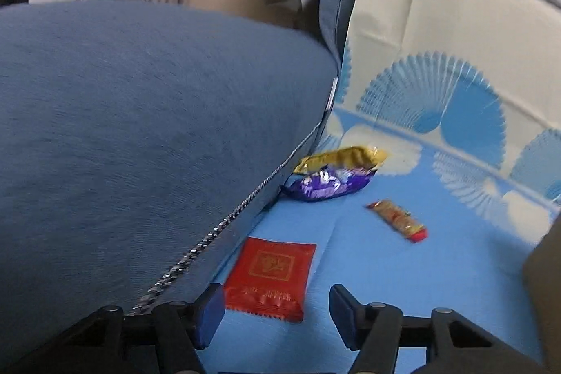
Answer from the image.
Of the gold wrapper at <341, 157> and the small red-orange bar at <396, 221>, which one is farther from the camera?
the gold wrapper
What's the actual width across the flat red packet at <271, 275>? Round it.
5 centimetres
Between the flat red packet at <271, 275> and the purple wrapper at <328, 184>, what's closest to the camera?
the flat red packet
